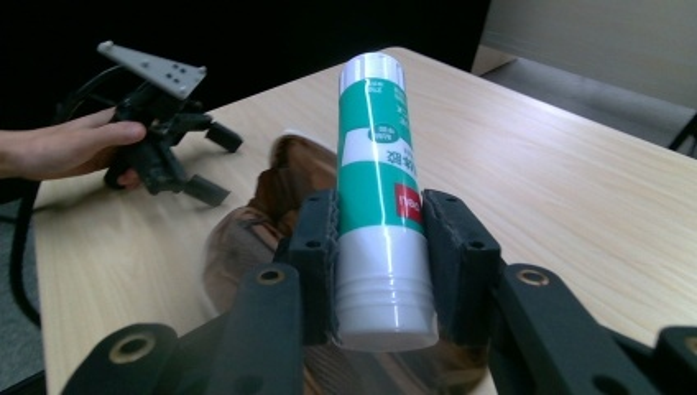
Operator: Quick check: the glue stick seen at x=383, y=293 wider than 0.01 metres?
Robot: Yes
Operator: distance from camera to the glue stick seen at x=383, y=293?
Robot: 0.082 metres
